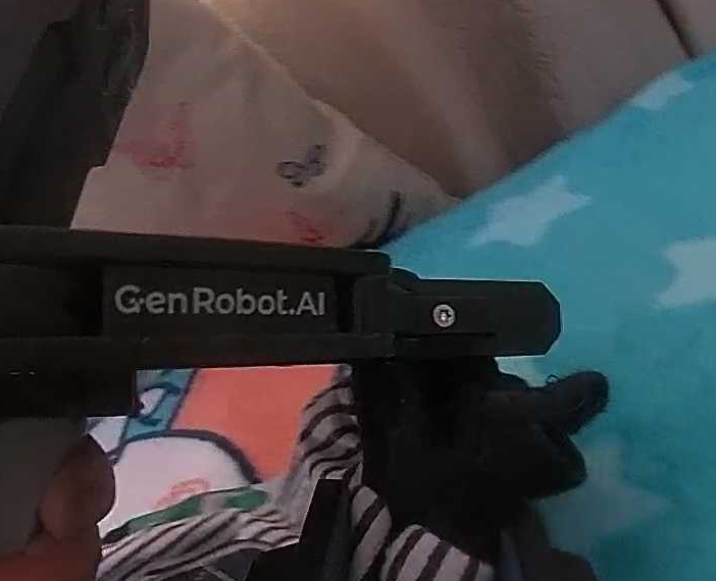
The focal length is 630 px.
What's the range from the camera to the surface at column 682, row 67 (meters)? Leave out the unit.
0.309
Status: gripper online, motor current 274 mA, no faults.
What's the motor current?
274 mA
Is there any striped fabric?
Yes, there is dark-and-white striped fabric near the bottom.
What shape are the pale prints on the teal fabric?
They are star-shaped.
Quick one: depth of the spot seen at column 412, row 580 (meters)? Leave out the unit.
0.110
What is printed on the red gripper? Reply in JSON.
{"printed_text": "GenRobot.AI", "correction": "The gripper is black, not red."}
